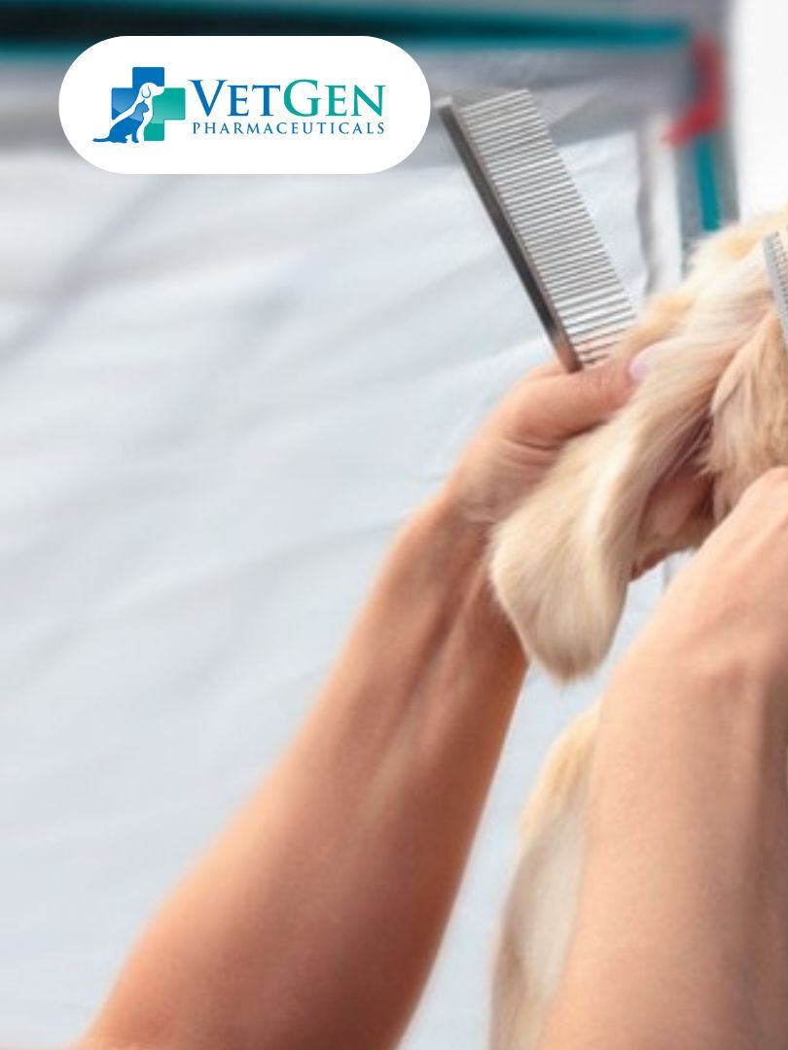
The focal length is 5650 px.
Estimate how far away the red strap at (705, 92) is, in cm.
195.4
